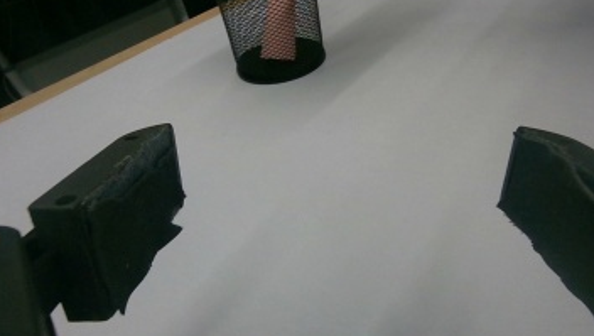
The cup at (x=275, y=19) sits 28.2 centimetres from the camera.
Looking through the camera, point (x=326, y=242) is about 17.8 centimetres away.
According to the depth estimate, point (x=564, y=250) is 7.3 centimetres from the camera.
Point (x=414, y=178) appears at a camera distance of 19.9 centimetres.
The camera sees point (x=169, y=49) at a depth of 42.8 centimetres.
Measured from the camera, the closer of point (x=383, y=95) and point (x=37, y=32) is point (x=383, y=95).
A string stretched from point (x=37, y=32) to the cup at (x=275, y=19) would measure 157.7 centimetres.
